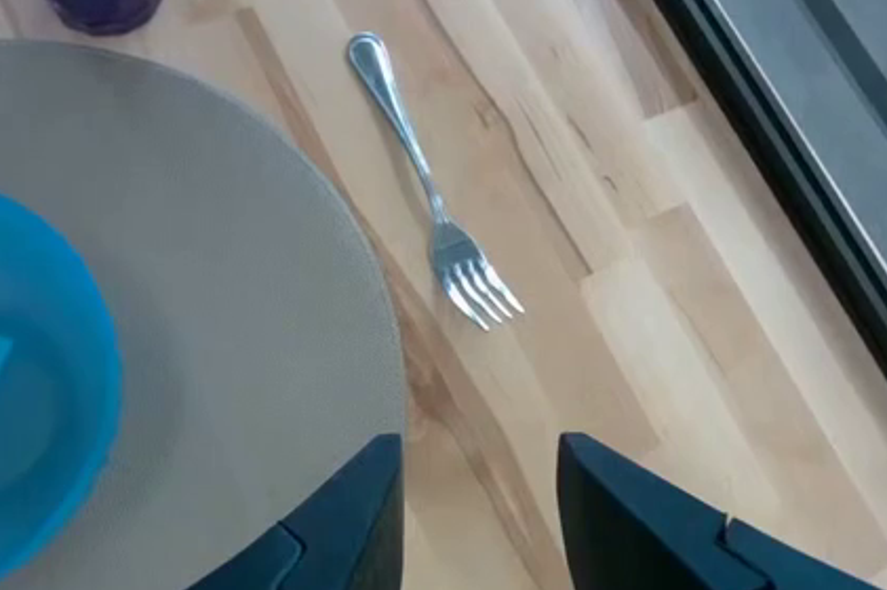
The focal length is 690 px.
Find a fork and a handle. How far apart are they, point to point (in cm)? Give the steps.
Fork: pixel (472, 285), depth ~ 36.1 cm
Handle: pixel (371, 60), depth ~ 38.4 cm
Gap in the image plane ~ 14.0 cm
Depth gap = 38.4 - 36.1 = 2.3 cm
Straight-line distance = sqrt(gap in the image plane**2 + depth gap**2) = sqrt(14.0**2 + 2.3**2) = 14.2 cm
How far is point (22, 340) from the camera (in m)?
0.32
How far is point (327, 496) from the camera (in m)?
0.08
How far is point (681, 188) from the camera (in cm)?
39.3
